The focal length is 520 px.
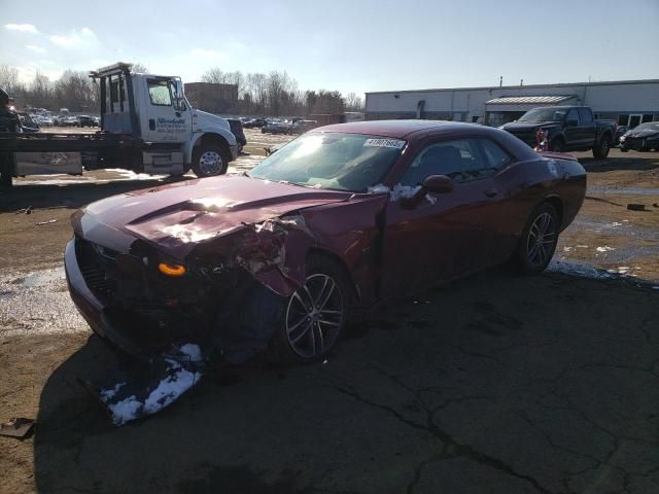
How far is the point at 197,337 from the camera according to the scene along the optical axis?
2.97 metres

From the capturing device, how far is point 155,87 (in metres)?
12.9

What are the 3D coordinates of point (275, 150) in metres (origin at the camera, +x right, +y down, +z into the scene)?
(-0.55, -0.98, 5.23)

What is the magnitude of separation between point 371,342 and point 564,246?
13.9 ft

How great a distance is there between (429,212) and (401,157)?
0.49 meters

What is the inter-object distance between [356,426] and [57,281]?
371 centimetres

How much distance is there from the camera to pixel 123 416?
8.93 feet

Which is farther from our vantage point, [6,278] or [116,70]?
[116,70]

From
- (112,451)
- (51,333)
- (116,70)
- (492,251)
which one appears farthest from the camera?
(116,70)

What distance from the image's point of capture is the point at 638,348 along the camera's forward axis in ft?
12.6

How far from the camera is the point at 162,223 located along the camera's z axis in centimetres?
314

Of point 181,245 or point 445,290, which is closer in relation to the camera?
point 181,245

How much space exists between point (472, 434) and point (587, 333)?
6.21ft

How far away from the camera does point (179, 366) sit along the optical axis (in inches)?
113

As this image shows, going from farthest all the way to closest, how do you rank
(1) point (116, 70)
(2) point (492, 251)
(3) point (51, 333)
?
(1) point (116, 70) → (2) point (492, 251) → (3) point (51, 333)

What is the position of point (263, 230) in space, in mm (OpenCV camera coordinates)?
(-391, -100, 3035)

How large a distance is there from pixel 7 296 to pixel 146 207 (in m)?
2.17

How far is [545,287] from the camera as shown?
520 cm

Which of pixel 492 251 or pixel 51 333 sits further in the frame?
pixel 492 251

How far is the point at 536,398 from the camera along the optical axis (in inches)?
123

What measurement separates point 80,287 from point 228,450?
152cm

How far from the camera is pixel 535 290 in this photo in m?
5.10

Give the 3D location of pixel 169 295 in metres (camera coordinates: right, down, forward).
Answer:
(-0.89, 0.27, 2.88)
